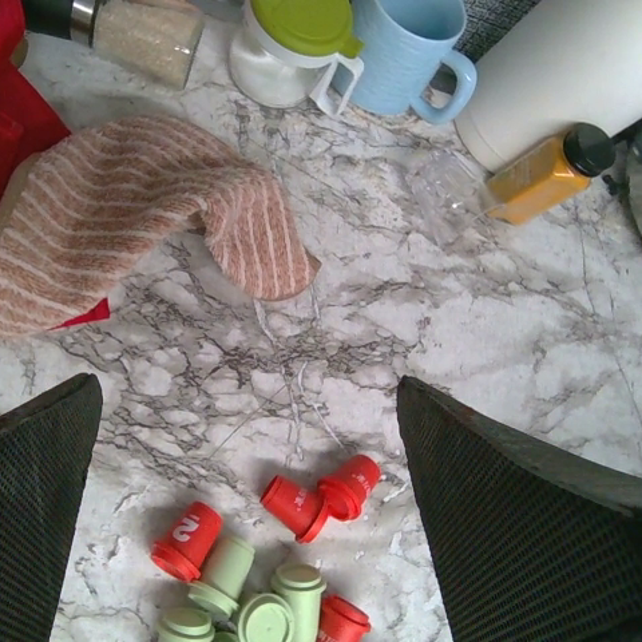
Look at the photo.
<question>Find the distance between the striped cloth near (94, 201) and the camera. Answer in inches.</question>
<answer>13.2in or so.</answer>
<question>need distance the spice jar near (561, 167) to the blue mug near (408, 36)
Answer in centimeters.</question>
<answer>Just about 16.9cm.</answer>
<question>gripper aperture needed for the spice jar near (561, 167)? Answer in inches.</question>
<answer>Around 2.1in across.</answer>
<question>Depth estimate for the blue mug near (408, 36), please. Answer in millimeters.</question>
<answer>Close to 411mm.</answer>
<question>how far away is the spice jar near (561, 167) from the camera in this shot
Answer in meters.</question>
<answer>Around 0.438m.</answer>
